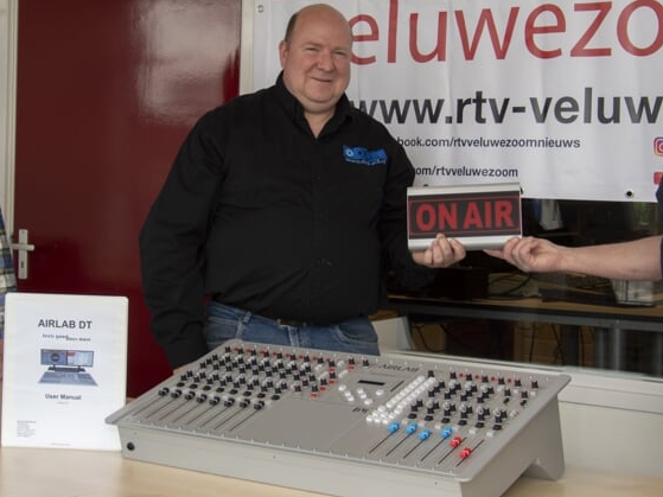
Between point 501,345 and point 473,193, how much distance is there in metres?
1.14

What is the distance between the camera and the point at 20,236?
422 cm

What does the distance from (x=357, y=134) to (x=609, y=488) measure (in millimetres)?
1250

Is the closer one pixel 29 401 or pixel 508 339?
pixel 29 401

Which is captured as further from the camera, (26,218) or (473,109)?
(26,218)

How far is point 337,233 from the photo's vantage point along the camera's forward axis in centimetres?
278

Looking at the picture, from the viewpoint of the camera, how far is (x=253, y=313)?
2794 millimetres

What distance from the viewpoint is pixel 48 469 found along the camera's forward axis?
79.4 inches

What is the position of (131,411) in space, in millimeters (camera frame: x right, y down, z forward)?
(-372, 301, 2086)

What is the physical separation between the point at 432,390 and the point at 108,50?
242cm

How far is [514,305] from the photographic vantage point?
3.42m

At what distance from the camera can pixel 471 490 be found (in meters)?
1.73

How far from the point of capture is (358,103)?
3.49m

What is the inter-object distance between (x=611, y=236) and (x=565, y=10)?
66 cm

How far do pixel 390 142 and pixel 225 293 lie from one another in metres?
0.60

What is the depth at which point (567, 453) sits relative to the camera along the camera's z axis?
3.32m

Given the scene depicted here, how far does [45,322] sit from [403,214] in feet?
3.58

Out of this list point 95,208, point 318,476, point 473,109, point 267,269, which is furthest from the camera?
point 95,208

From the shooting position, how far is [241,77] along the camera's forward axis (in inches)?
146

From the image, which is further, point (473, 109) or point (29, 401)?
point (473, 109)

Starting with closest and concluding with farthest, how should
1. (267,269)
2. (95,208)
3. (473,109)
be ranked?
(267,269) < (473,109) < (95,208)

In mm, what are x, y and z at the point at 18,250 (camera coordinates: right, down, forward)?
(-1189, 9, 4239)

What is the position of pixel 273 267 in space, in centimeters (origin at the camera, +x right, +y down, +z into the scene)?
(-14, 5, 273)
